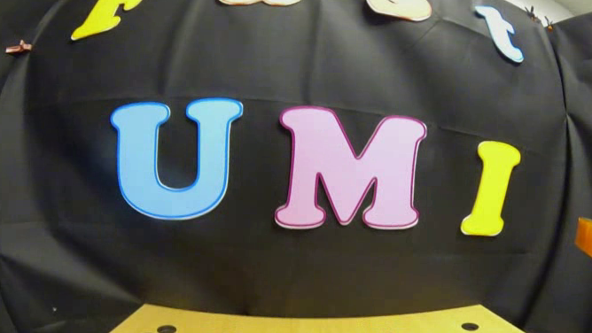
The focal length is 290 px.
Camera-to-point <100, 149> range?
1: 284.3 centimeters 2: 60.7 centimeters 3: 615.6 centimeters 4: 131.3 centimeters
2

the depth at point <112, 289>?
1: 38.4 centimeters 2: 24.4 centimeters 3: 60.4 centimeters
3

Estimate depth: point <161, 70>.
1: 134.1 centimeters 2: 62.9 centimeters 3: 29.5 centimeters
2

